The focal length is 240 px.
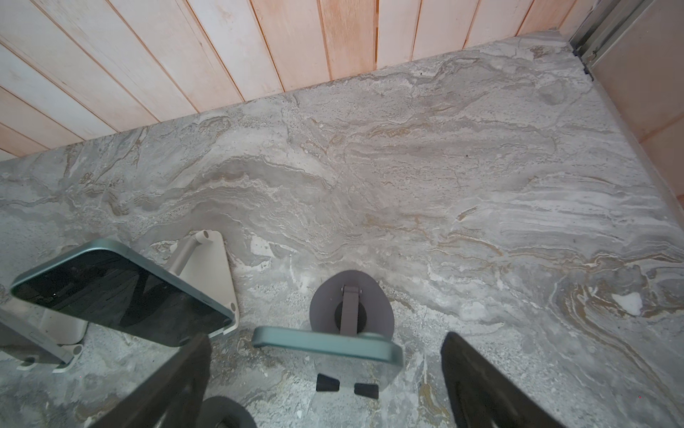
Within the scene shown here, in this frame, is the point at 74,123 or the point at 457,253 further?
the point at 74,123

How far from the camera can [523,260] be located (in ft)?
0.780

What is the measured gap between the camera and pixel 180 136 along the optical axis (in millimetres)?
370

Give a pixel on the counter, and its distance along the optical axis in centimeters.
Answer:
(444, 186), 27.5 centimeters

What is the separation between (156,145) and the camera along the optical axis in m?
0.374

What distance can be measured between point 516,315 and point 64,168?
25.73 inches

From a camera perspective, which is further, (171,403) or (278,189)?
(278,189)

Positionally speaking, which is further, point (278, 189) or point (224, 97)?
point (224, 97)

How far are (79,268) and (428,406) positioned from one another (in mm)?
287

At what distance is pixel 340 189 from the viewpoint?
29.6 cm

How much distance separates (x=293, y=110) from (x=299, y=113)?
1.2 centimetres

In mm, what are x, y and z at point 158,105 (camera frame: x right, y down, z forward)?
(-253, -148, 363)

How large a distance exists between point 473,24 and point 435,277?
30.3cm

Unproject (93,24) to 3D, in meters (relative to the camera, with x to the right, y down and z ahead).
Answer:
(-0.256, -0.192, 0.264)

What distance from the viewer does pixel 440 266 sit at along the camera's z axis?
24.9cm

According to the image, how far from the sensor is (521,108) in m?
0.289

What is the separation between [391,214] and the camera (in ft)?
0.902

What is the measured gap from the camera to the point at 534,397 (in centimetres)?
20.4

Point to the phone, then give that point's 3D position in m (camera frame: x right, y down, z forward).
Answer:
(296,342), at (-0.013, 0.055, 0.105)
